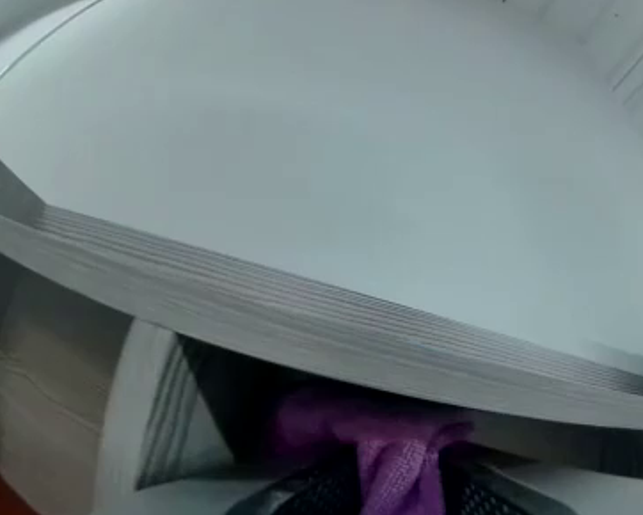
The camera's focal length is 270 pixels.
[INFO] lens-to-point (331, 370) distance: 0.052m.
[INFO] camera proximity point (198, 167) vs point (324, 487): Point (324, 487).
[INFO] point (597, 318) z-depth: 0.180m.
[INFO] d(point (382, 203), point (620, 231)): 0.360m.
